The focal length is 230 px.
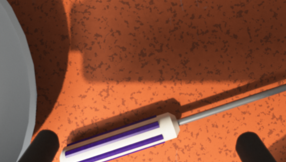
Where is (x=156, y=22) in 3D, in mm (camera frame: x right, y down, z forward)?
(8, -34, 134)

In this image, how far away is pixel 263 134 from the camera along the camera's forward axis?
0.456 feet

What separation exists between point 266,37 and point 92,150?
0.118 metres

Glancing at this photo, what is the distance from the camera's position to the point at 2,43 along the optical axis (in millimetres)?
124

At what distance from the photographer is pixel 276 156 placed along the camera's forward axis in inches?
5.51

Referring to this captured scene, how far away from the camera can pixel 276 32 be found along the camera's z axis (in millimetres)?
134

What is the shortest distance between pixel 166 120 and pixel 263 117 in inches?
2.39

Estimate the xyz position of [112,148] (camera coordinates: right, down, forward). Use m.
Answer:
(-0.016, 0.037, 0.124)

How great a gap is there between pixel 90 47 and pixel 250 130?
10.8 centimetres

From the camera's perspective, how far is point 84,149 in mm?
125

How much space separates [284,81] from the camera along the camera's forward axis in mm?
136

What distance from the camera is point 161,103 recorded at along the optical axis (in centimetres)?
13.8

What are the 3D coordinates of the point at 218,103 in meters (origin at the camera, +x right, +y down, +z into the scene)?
(0.045, 0.013, 0.137)

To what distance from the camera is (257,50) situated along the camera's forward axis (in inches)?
5.31

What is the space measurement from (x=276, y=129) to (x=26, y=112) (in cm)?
14.1

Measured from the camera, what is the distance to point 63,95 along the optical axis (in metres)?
0.137

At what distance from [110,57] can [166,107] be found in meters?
0.045
